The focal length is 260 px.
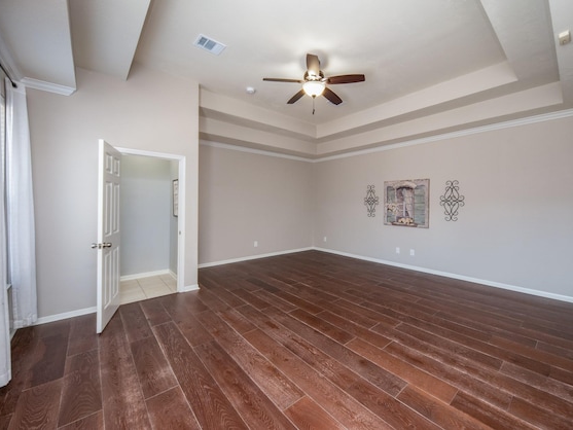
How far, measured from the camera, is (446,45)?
2.89 metres

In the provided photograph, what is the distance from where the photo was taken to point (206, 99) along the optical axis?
4.36 m

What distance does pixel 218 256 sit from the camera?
5896mm

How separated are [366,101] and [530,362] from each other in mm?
4125

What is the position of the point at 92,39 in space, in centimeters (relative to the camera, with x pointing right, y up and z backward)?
(-192, 175, -270)

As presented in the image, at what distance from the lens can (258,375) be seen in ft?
6.99

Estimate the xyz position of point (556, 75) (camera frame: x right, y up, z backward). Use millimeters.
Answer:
(3323, 1717, -2989)

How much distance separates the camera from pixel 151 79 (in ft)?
12.2

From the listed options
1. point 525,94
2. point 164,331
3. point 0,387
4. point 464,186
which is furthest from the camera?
point 464,186

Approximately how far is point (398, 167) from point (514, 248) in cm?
251

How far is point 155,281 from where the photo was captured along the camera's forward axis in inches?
188

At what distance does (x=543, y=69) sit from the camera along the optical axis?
288 centimetres

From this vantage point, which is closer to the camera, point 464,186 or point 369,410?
point 369,410

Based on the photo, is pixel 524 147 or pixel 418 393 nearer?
pixel 418 393

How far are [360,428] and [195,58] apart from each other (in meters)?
4.13

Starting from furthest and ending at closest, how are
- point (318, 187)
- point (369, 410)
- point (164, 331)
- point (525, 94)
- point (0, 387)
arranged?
1. point (318, 187)
2. point (525, 94)
3. point (164, 331)
4. point (0, 387)
5. point (369, 410)

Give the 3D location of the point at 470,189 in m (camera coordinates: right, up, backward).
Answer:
(3.28, 0.45, -4.41)

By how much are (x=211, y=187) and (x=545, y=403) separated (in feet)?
18.6

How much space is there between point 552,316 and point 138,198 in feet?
21.5

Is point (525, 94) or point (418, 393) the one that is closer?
point (418, 393)

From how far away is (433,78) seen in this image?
3640 mm

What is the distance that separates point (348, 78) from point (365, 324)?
9.55 ft

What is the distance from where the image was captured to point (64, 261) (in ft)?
10.7
